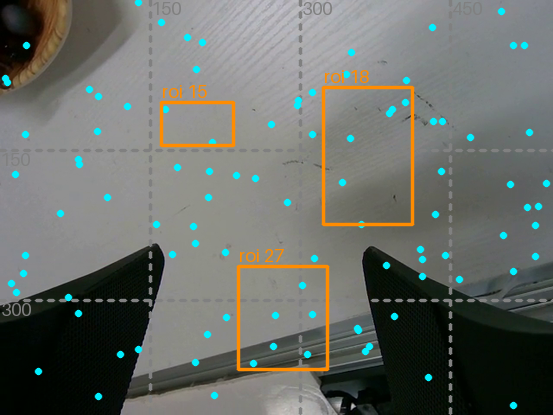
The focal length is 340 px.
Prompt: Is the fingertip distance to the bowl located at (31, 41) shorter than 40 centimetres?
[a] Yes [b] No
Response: [a] Yes

